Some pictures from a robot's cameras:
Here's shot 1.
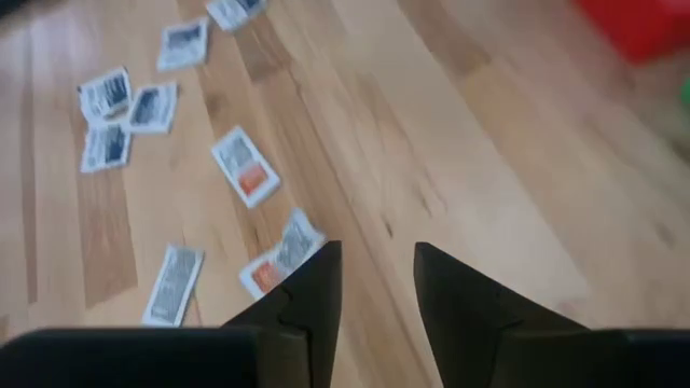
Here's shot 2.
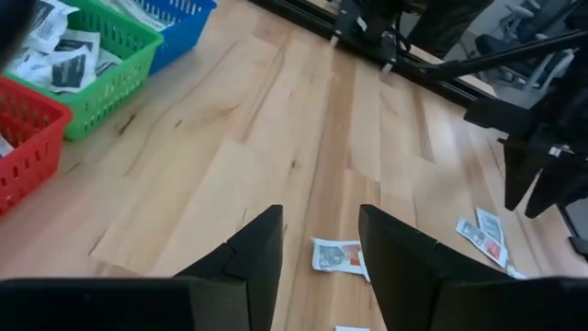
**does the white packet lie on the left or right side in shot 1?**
left

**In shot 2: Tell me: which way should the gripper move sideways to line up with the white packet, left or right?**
right

